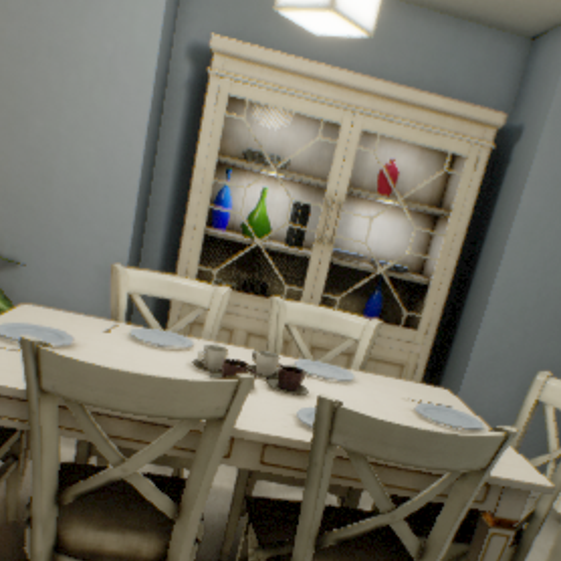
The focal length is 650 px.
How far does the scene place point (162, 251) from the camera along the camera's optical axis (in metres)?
3.98

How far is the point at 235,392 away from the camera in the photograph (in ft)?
4.47

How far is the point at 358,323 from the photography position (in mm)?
2733

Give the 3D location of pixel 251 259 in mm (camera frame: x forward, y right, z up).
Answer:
(3913, -172, 91)

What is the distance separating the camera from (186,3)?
3.85 meters

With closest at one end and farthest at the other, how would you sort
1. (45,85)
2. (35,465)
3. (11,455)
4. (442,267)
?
(35,465)
(11,455)
(45,85)
(442,267)

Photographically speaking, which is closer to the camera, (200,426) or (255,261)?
(200,426)

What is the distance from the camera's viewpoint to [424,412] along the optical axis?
83.6 inches

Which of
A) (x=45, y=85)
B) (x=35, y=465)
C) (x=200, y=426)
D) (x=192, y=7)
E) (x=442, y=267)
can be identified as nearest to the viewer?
(x=35, y=465)

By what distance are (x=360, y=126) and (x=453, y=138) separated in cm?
48

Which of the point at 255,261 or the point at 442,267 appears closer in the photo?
the point at 442,267

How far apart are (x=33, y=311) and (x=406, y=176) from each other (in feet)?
7.68

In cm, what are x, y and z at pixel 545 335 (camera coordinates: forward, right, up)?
(366, 150, -33)

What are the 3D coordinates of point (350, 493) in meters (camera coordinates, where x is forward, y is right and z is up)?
(2.29, 0.26, -0.79)

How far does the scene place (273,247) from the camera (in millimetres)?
3554

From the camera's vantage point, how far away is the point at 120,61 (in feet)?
11.0

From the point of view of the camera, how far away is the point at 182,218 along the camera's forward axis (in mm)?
3964

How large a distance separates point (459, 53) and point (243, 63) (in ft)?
4.35

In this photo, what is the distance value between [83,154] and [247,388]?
2.34m

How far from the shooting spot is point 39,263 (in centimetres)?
343

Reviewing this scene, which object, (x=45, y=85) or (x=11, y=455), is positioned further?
(x=45, y=85)

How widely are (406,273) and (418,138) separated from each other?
2.49 feet

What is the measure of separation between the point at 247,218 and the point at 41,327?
1758 mm
